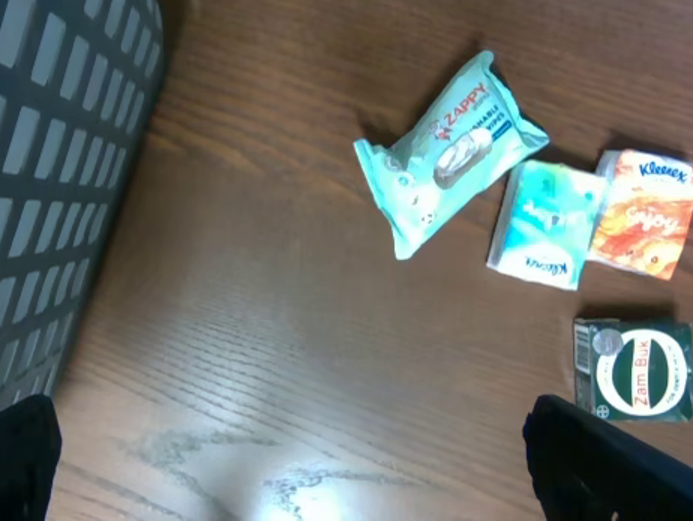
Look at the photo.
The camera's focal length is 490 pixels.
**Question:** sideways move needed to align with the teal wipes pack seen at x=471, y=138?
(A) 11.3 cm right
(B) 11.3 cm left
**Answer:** (A) 11.3 cm right

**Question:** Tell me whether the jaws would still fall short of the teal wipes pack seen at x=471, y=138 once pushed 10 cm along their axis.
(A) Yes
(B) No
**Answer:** (A) Yes

